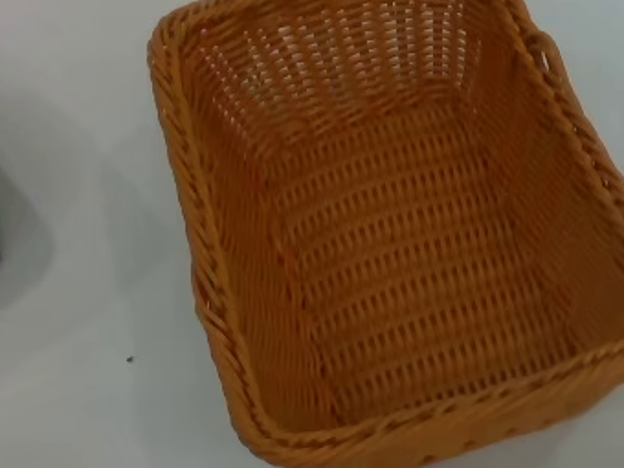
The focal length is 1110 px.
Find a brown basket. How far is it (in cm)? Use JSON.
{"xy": [430, 267], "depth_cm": 58.2}
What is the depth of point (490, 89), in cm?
60.4
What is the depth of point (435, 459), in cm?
51.1
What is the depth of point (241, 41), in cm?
58.9
